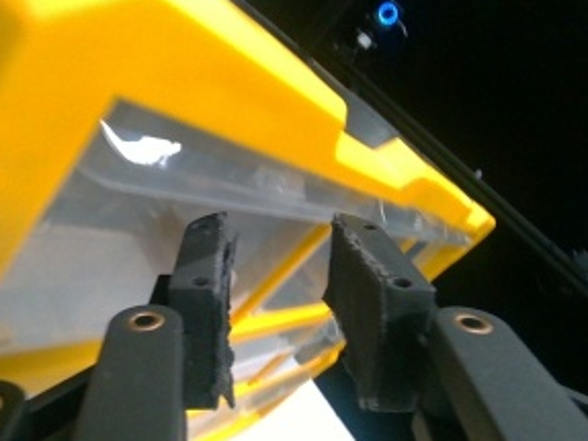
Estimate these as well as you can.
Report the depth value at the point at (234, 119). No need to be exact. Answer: 7 centimeters
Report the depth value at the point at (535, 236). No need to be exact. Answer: 117 centimeters
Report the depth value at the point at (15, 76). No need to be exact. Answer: 5 centimeters
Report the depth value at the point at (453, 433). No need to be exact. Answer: 7 centimeters
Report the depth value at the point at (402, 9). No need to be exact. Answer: 142 centimeters
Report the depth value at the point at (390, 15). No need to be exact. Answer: 143 centimeters
